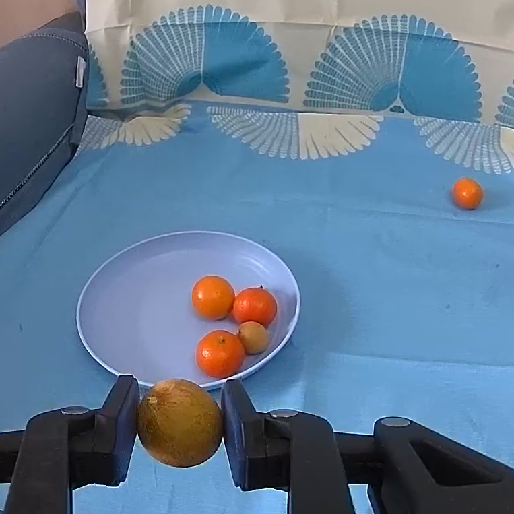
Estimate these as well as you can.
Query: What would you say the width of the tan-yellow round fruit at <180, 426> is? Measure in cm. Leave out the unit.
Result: 2.3
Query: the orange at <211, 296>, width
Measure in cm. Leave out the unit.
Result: 3.6
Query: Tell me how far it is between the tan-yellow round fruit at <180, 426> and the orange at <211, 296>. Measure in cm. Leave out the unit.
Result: 31.2
